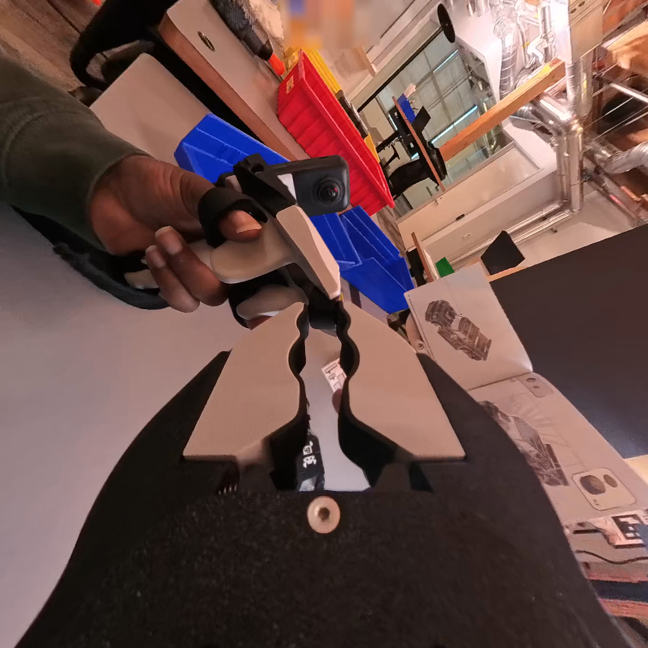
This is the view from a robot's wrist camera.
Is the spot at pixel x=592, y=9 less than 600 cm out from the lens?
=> yep
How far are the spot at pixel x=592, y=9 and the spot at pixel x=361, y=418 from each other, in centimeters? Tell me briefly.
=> Between the spot at pixel x=592, y=9 and the spot at pixel x=361, y=418, the distance is 461.8 cm.
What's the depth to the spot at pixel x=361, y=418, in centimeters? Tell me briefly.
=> Along the camera's viewing axis, the spot at pixel x=361, y=418 is 7.2 cm out.
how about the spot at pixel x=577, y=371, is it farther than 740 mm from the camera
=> nope
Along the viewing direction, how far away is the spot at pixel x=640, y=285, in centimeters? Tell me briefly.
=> The distance between the lens and the spot at pixel x=640, y=285 is 38.0 cm.
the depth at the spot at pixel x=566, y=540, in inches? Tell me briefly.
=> The estimated depth of the spot at pixel x=566, y=540 from the camera is 2.0 in.
